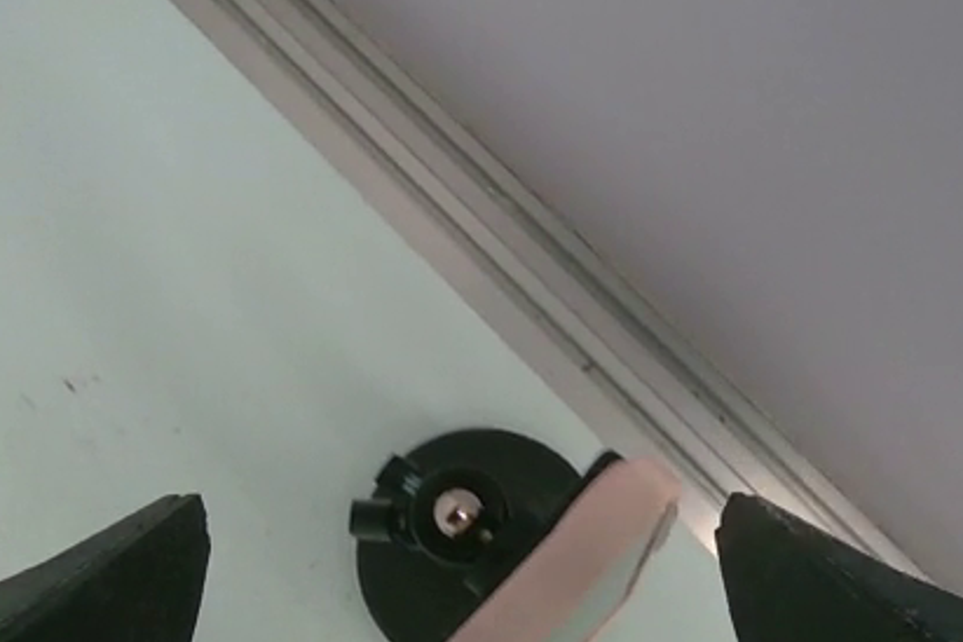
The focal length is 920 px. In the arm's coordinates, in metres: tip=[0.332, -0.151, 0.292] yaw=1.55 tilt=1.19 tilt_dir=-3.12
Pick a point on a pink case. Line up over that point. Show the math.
Pink case: pixel (540, 603)
Spot straight below the gripper: (526, 626)
Offset right in the image ≈ 0.011 m
Offset up in the image ≈ -0.012 m (measured parallel to the ground, though from here the point appears above the landing spot)
Image right, in the arm's axes = (cos(yaw), sin(yaw)) = (cos(1.55), sin(1.55)) = (0.021, 1.000)
Image up, in the arm's axes = (-sin(yaw), cos(yaw)) = (-1.000, 0.021)
Move = offset right × image right + offset up × image up = 0.011 × (0.021, 1.000) + (-0.012) × (-1.000, 0.021) = (0.012, 0.011) m
Goal = tip + move = (0.332, -0.151) + (0.012, 0.011) = (0.344, -0.140) m
Distance to move = √(0.012² + 0.011²) = 0.016 m
Lined up before moving (within 0.02 m)? 0.016 < 0.02, so yes
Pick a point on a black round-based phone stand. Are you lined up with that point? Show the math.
Black round-based phone stand: pixel (455, 544)
Spot straight below the gripper: (526, 626)
Offset right in the image ≈ -0.029 m
Offset up in the image ≈ 0.032 m
Image right, in the arm's axes = (cos(yaw), sin(yaw)) = (cos(1.55), sin(1.55)) = (0.021, 1.000)
Image up, in the arm's axes = (-sin(yaw), cos(yaw)) = (-1.000, 0.021)
Move = offset right × image right + offset up × image up = -0.029 × (0.021, 1.000) + 0.032 × (-1.000, 0.021) = (-0.033, -0.028) m
Goal = tip + move = (0.332, -0.151) + (-0.033, -0.028) = (0.299, -0.179) m
Distance to move = √((-0.033)² + (-0.028)²) = 0.043 m
Lined up (within 0.02 m)? 0.043 ≥ 0.02, so no
